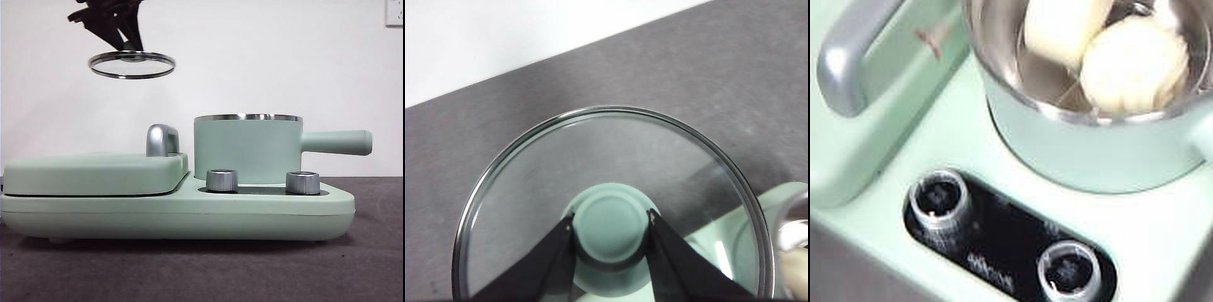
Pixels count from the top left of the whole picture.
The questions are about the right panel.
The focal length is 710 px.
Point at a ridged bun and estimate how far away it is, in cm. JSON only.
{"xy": [1133, 61], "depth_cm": 35.9}
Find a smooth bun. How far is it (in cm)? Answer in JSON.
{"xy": [1064, 4], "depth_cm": 36.9}
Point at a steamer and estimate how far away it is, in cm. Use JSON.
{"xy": [1112, 148], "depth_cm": 35.3}
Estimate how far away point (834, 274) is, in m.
0.47
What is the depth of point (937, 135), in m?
0.43
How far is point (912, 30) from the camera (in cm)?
41.0
